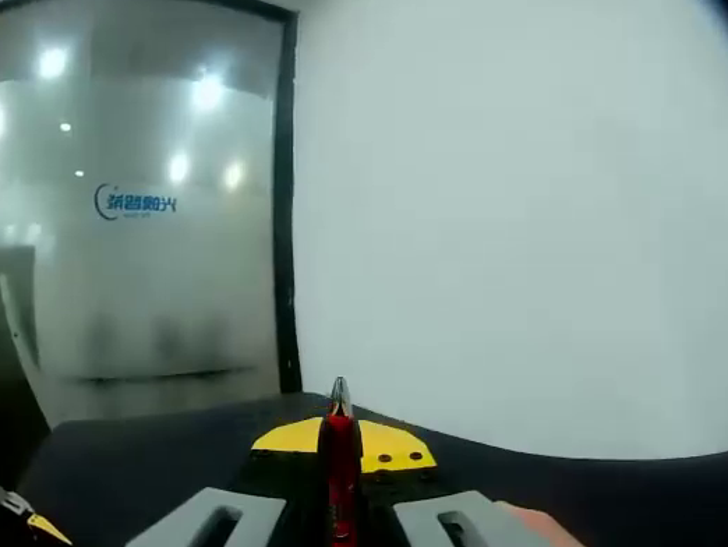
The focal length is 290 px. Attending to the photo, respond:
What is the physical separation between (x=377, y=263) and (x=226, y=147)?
59.5 centimetres

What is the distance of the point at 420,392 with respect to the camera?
1.652 feet

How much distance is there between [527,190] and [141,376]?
898mm

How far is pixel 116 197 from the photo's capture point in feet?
1.785

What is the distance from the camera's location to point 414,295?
1.706ft

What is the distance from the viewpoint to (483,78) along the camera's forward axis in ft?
1.297

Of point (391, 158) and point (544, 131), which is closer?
point (544, 131)

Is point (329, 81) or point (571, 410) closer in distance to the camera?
point (571, 410)

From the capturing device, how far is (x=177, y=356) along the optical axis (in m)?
0.628

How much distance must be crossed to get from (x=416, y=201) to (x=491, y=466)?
0.451 metres

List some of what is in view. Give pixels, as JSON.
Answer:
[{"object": "red pen", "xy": [340, 487]}]

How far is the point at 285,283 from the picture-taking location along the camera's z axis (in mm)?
829

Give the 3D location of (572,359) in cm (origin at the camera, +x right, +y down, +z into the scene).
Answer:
(28.2, 11.0, 31.0)

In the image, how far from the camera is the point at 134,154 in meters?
0.576

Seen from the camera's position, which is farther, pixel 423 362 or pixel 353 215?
pixel 353 215

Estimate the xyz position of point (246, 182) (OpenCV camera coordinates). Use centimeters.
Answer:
(-34.8, -27.7, 80.2)

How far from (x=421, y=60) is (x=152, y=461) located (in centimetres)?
88.5

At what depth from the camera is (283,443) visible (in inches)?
3.30
